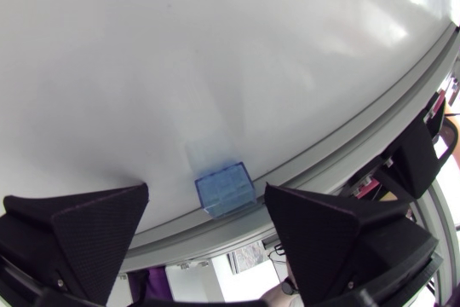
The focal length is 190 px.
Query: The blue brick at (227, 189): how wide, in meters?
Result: Somewhere near 0.032 m.
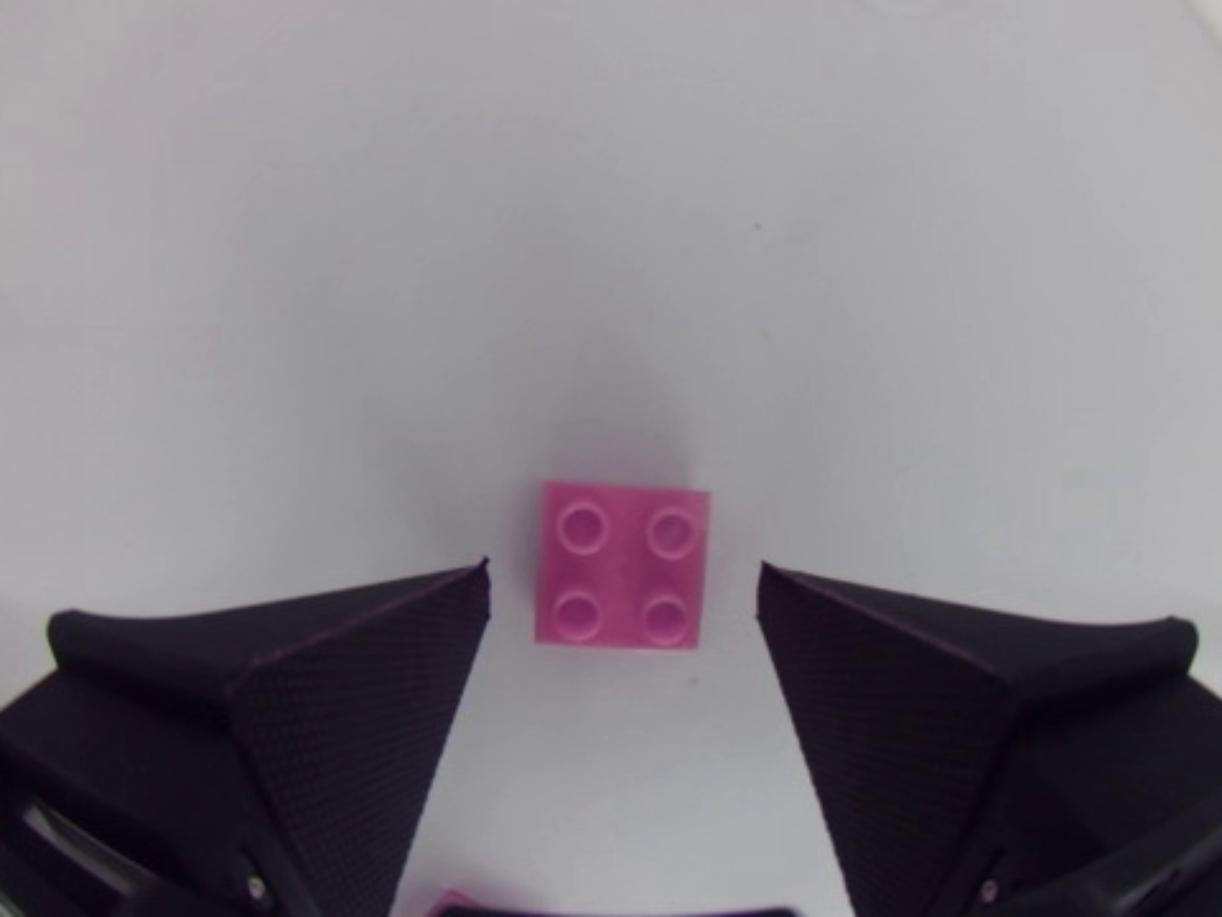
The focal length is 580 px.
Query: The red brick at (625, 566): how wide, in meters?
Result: Somewhere near 0.030 m.
